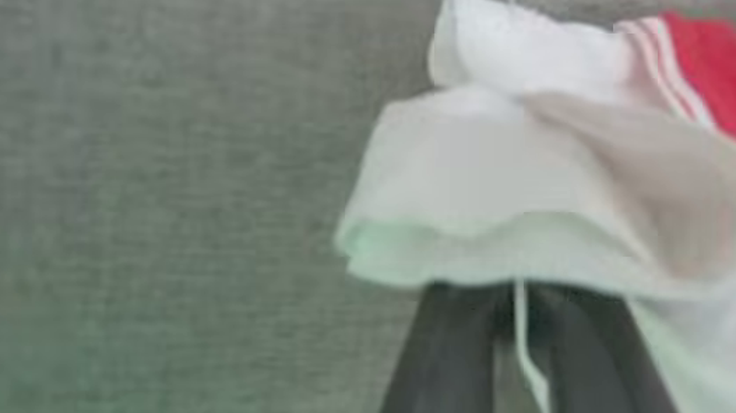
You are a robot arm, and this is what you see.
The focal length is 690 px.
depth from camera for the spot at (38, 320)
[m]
0.123 meters.
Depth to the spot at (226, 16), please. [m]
0.134 meters.
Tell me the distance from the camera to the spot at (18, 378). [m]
0.122 meters.
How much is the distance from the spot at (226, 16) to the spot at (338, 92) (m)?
0.025 meters.
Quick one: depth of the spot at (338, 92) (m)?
0.141 meters.
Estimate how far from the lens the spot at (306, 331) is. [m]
0.138 meters.
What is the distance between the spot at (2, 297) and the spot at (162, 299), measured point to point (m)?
0.023 meters.
